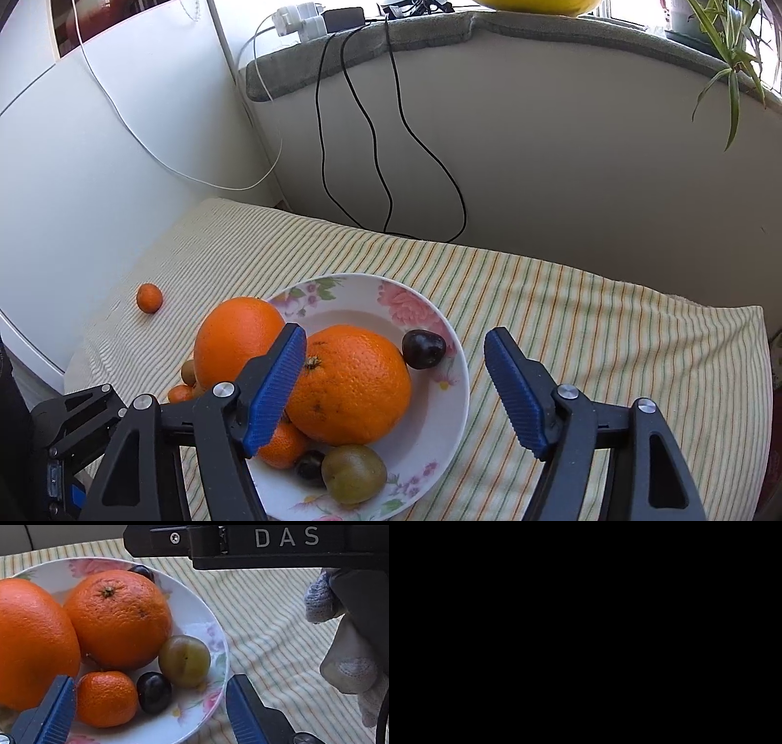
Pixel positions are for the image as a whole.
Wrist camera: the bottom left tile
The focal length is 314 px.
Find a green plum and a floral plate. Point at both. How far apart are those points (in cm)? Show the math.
Green plum: pixel (185, 661), depth ≈ 18.4 cm
Floral plate: pixel (199, 611), depth ≈ 23.9 cm
Offset across the image ≈ 3.2 cm
Depth offset = 23.9 - 18.4 = 5.5 cm
Distance = √(offset across the image² + depth offset²) = √(3.2² + 5.5²) = 6.4 cm
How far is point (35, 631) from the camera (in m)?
0.142
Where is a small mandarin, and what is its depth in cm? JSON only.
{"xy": [106, 699], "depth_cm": 16.2}
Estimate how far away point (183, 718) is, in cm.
17.1
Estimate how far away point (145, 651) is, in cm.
18.8
